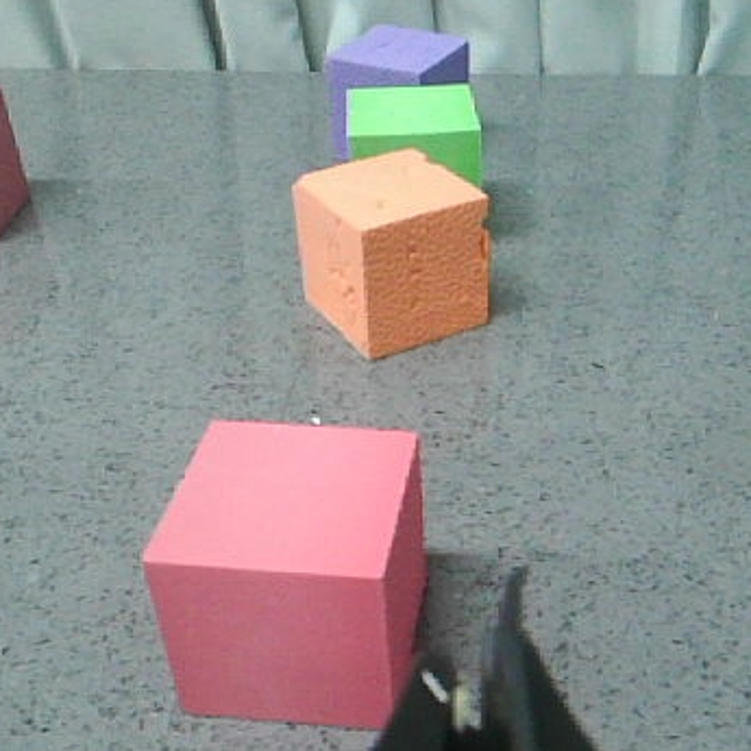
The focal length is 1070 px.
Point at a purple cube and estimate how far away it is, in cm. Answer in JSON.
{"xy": [392, 55], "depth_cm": 57.9}
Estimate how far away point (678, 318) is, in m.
0.47
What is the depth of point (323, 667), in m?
0.28
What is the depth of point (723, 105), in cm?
67.3
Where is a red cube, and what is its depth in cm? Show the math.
Pixel: (286, 545)
Edge pixels: (273, 718), (295, 425)
Size in pixels = sqrt((295 - 273)^2 + (718 - 425)^2) = 294 px
Physical size ≈ 8.2 cm
Depth = focal length * physical size / size in pixels = 1070 * 8.2 / 294 = 29.8 cm
